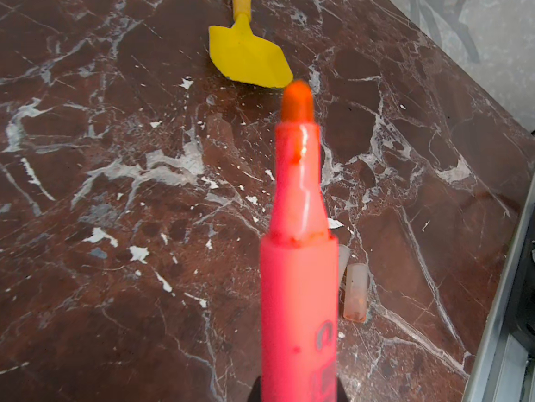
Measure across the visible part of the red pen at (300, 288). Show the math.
Actual size: about 1.3 cm
Edge pixels: (261, 288), (338, 288)
Size in pixels = 338 - 261 = 77 px
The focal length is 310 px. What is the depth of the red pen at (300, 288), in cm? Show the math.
Distance = focal length * actual size / size in pixels = 310 * 1.3 / 77 = 5.2 cm
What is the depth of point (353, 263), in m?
0.239
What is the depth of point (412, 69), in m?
0.421
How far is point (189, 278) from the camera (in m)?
0.189
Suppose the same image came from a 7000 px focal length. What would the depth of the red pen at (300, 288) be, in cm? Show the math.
Distance = focal length * actual size / size in pixels = 7000 * 1.3 / 77 = 118.2 cm
